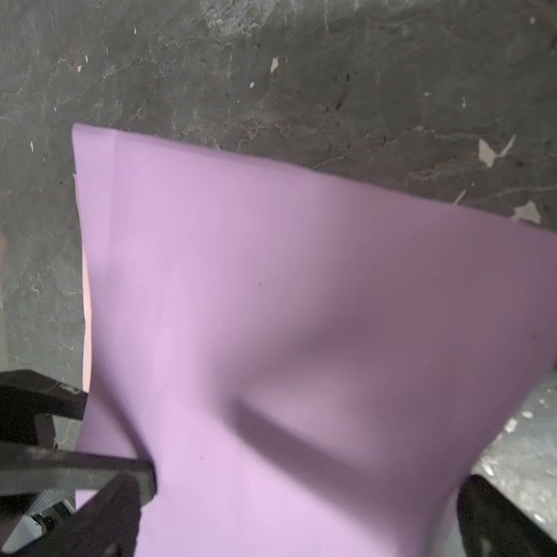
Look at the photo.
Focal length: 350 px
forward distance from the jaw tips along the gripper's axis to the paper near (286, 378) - 0.012 m.
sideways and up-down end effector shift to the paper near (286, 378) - Left by 0.003 m, then up by 0.025 m.
